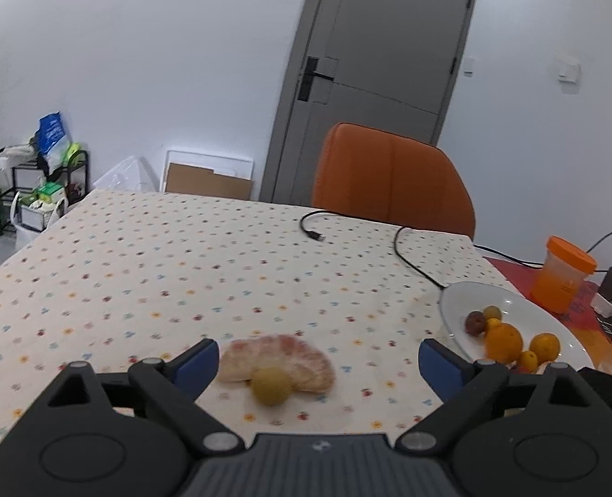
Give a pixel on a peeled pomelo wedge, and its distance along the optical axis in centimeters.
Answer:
(278, 361), 23.3 centimeters

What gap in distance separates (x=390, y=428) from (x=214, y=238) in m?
0.303

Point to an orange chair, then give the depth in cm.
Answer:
(392, 177), 76.6 cm

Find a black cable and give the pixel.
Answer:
(397, 251)

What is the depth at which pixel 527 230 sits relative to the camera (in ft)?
3.423

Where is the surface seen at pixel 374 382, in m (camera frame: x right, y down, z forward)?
(0.054, 0.107, 0.251)

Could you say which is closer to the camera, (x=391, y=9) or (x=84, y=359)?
(x=84, y=359)

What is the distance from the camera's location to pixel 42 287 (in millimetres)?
250

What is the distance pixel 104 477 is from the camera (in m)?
0.042

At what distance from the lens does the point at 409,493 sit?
4.3cm

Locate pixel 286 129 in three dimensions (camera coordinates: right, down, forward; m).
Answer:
(-0.104, -0.601, 1.626)

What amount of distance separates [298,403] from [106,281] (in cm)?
21.6

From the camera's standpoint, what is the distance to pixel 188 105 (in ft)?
4.984

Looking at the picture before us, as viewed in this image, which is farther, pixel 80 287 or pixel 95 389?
pixel 80 287

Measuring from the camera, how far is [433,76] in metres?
1.562

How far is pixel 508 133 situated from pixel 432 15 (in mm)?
830

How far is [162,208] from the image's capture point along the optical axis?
18.28 inches

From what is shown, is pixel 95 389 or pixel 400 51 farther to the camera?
pixel 400 51

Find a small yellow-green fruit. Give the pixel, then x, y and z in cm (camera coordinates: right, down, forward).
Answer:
(271, 385), at (-2.3, 8.8, 20.4)

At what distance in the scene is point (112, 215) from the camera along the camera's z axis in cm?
41.0

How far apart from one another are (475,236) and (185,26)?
5.578ft
